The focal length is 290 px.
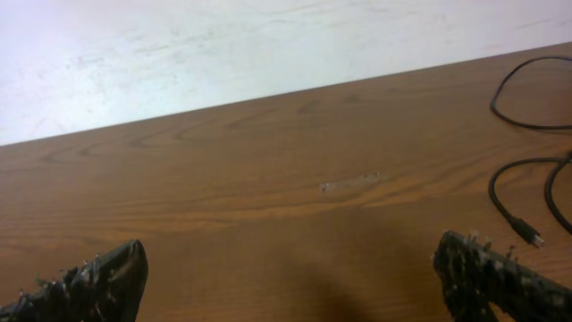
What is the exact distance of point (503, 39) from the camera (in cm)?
54.9

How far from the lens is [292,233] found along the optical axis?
313mm

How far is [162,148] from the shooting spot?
525 mm

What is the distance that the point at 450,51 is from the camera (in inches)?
22.09

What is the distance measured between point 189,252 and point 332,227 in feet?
0.523

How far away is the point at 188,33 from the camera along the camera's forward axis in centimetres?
54.5

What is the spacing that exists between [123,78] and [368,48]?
497 millimetres

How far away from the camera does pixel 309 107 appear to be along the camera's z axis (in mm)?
542

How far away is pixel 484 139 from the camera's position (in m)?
0.376

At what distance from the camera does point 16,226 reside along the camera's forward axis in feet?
1.365

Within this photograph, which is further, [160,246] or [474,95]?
[474,95]

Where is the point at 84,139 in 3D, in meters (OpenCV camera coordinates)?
(-0.430, -0.043, 0.622)

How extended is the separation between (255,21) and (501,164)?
0.448 meters

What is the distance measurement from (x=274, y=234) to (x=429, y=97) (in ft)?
1.185

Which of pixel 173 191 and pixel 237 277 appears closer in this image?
pixel 237 277

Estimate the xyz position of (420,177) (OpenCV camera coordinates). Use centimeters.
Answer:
(16.3, 2.1, 34.3)

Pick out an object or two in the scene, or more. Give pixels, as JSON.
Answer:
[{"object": "strands", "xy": [492, 190]}]

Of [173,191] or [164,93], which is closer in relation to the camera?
[173,191]
